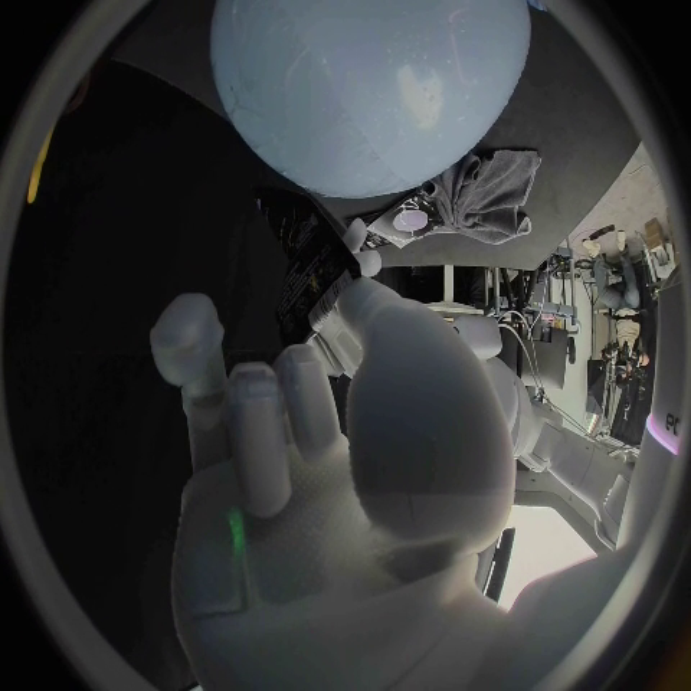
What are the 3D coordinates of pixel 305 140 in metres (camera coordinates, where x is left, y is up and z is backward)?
(0.015, 0.074, -0.068)

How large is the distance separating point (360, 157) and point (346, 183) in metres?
0.021

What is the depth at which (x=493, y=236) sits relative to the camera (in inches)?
13.47

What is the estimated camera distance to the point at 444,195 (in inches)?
11.30

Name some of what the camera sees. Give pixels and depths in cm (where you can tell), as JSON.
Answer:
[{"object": "cloth", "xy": [488, 189], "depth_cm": 24.3}, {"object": "balloon", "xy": [367, 87]}]

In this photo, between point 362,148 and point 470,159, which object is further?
point 470,159

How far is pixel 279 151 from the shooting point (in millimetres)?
78

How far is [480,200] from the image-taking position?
0.915 feet

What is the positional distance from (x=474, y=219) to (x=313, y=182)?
0.406 metres

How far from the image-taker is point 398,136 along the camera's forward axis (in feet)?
0.199

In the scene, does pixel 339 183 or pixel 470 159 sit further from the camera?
pixel 470 159

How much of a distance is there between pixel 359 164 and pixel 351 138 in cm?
1.5

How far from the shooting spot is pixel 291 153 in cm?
7.7

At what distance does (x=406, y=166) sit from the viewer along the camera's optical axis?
78 millimetres

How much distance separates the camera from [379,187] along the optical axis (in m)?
0.098

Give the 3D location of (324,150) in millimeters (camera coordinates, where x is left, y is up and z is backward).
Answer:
(7, 72, -72)

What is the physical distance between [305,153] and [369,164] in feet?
0.102

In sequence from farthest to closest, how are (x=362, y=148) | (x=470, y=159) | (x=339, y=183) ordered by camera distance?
(x=470, y=159) > (x=339, y=183) > (x=362, y=148)
